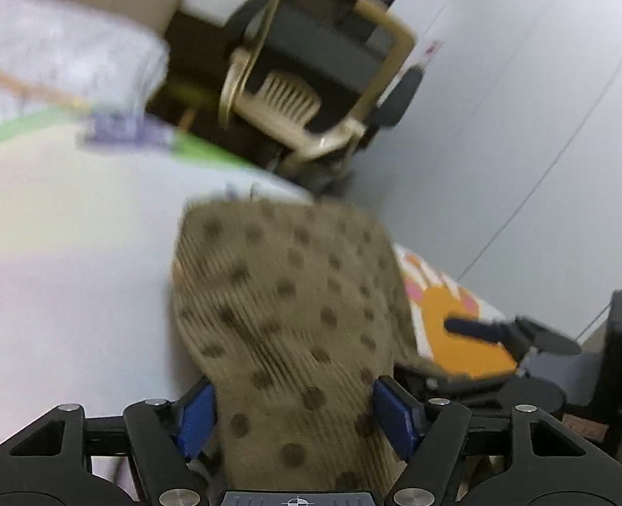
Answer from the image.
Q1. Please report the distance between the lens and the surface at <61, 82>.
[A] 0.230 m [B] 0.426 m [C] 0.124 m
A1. B

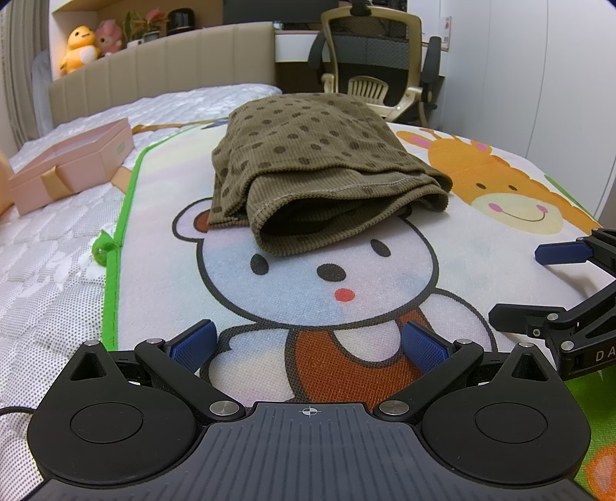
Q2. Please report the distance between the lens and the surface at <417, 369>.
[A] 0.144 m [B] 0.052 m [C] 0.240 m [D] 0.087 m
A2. A

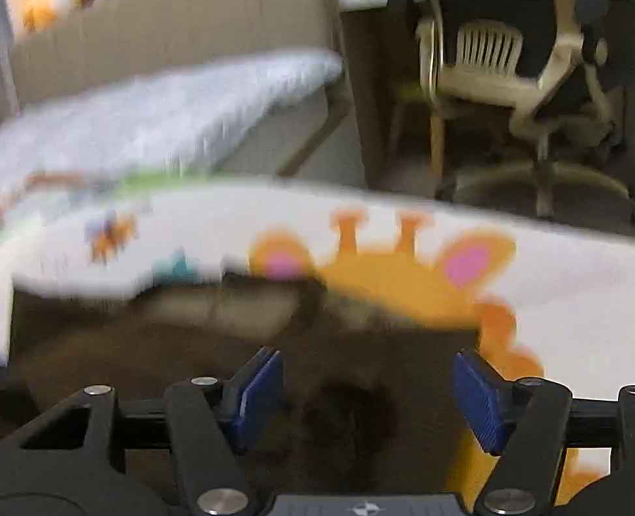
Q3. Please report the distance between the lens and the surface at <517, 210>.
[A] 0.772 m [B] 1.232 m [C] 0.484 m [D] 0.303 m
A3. B

